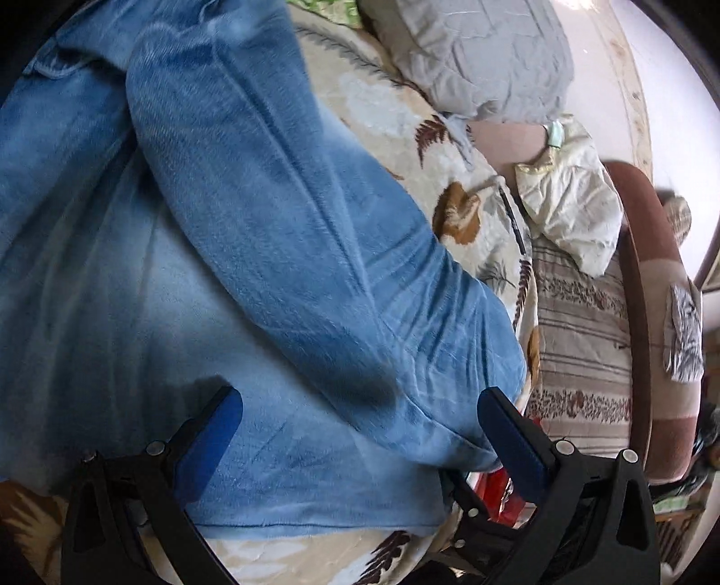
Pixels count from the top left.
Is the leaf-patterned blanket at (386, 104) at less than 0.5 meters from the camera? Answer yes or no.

Yes

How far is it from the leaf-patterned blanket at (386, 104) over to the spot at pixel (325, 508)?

353 millimeters

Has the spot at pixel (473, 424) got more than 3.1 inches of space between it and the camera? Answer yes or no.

Yes

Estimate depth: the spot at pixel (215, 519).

88 millimeters

